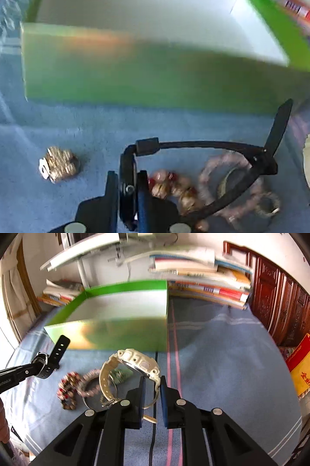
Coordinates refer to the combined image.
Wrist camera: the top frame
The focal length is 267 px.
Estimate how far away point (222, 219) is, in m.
0.179
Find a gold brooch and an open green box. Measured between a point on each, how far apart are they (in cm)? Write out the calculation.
Gold brooch: at (58, 167), depth: about 16.4 cm
Open green box: at (160, 43), depth: about 16.3 cm
Gap in the image plane: about 10.2 cm
Depth gap = 16.4 - 16.3 = 0.1 cm
Distance = sqrt(gap in the image plane^2 + depth gap^2) = sqrt(10.2^2 + 0.1^2) = 10.2 cm
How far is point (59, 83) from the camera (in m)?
0.187
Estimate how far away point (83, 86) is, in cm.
19.2
